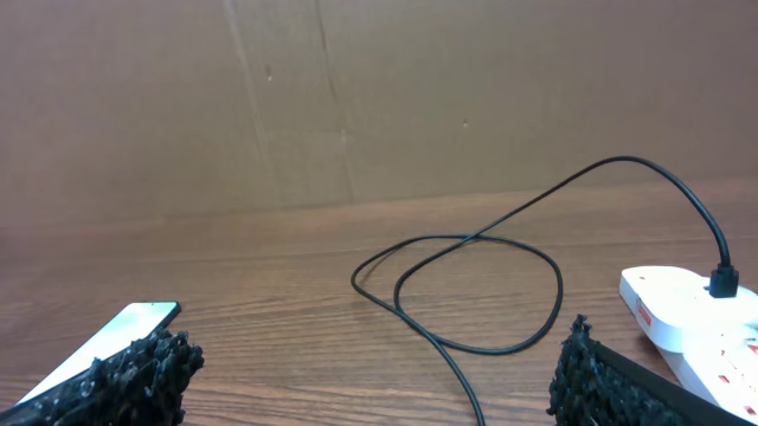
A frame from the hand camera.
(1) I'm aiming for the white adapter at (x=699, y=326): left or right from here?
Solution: right
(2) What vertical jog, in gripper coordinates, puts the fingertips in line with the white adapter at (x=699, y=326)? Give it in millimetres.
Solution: 105 mm down
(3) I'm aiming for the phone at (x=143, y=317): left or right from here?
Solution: left
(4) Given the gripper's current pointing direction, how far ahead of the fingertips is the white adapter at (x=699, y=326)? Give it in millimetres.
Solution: approx. 130 mm
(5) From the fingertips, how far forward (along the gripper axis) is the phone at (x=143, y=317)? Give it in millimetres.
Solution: approx. 273 mm
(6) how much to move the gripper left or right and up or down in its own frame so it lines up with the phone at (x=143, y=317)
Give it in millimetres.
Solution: 267 mm left, then 221 mm down
